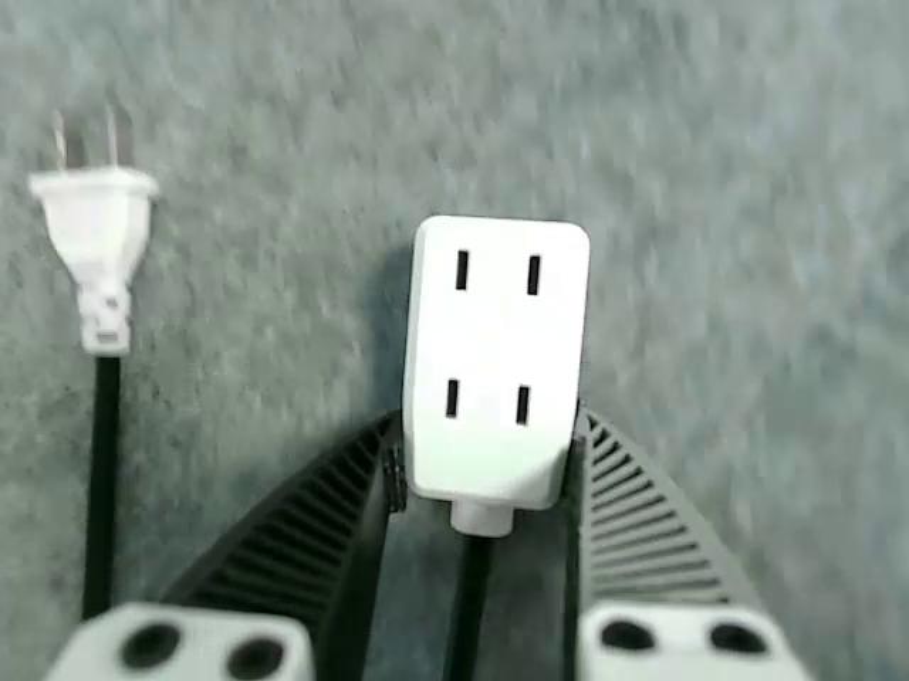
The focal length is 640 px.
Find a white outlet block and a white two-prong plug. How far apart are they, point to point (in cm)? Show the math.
White outlet block: pixel (497, 356), depth ≈ 11.1 cm
White two-prong plug: pixel (93, 229), depth ≈ 13.4 cm
Offset in the image plane ≈ 8.7 cm
Depth offset = 13.4 − 11.1 = 2.3 cm
Straight-line distance = √(offset in the image plane² + depth offset²) = √(8.7² + 2.3²) = 9.0 cm
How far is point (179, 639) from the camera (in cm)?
7.4
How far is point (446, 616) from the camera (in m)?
0.127
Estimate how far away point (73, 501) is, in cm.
14.2
